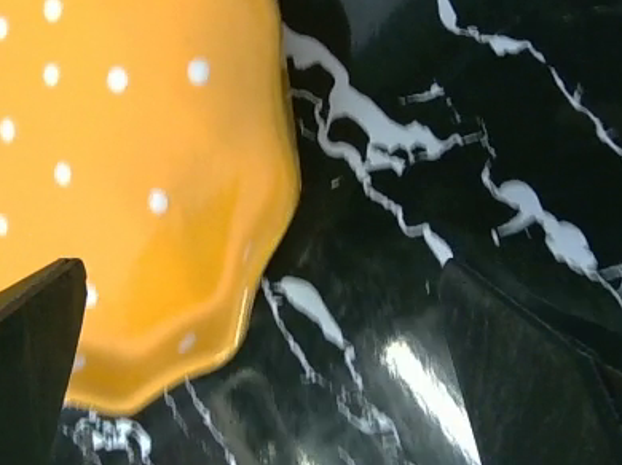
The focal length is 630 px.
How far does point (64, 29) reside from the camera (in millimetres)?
196

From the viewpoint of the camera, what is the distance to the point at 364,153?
176mm

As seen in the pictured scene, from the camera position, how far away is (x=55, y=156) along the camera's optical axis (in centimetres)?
21.1

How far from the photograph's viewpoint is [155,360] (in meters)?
0.20

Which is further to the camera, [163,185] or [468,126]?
[163,185]

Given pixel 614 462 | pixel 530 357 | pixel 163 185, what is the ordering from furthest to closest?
pixel 163 185 > pixel 530 357 > pixel 614 462

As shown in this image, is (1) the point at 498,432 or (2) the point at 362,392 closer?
(1) the point at 498,432

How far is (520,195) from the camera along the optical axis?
162 millimetres

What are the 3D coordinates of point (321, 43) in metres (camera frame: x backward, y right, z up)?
(-0.173, 0.003, 0.053)

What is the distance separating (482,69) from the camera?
0.16 meters

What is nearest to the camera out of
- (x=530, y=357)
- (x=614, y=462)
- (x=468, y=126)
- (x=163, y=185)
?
(x=614, y=462)

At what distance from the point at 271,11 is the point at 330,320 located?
0.305 ft

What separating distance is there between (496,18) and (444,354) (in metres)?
0.09

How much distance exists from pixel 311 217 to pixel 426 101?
48 millimetres

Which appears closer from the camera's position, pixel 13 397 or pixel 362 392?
pixel 13 397

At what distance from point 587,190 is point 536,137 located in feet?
0.06

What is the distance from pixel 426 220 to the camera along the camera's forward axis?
173 millimetres

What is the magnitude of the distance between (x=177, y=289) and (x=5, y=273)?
0.08m

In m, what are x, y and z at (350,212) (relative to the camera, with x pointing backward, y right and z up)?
(-0.182, 0.011, 0.006)

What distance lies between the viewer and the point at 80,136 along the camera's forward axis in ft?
0.67

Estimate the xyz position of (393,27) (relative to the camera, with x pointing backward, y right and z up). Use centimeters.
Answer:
(-16.4, 2.2, 5.4)

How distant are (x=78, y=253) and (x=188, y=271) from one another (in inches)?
1.90

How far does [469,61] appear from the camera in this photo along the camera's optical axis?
158 mm
